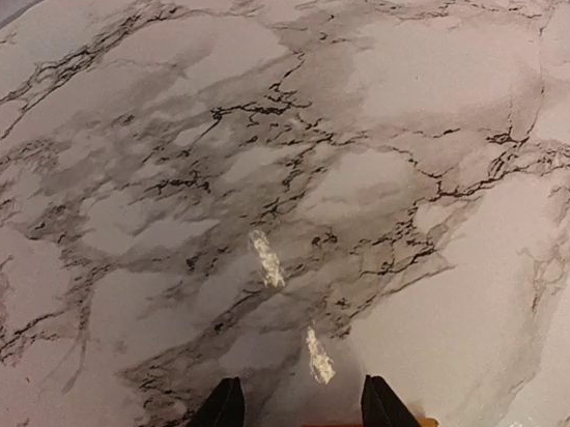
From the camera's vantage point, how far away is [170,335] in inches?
4.08

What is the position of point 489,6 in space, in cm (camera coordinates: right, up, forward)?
(11.4, 11.7, 15.0)

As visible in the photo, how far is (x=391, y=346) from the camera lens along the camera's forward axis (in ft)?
0.340

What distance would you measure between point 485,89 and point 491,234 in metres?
0.067

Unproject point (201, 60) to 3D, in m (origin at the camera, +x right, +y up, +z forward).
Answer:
(-0.035, 0.063, 0.132)

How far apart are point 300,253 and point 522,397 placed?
0.101 metres

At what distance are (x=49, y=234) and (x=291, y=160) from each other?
0.313ft

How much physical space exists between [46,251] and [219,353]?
75 millimetres

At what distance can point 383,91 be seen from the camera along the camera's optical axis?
5.09 inches

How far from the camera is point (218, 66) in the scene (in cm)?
13.1

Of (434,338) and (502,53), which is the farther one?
(502,53)

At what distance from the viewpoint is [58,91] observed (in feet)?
0.423

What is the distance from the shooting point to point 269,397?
3.89 inches

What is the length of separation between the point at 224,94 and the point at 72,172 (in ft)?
0.219

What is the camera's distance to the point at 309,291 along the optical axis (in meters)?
0.108

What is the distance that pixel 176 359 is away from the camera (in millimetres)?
101

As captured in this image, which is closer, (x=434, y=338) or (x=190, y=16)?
(x=434, y=338)

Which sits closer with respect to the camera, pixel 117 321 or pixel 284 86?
pixel 117 321

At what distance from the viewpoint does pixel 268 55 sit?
13.3 centimetres

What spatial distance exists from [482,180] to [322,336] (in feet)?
0.274

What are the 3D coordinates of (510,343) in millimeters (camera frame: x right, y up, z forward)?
(81, -48, 103)
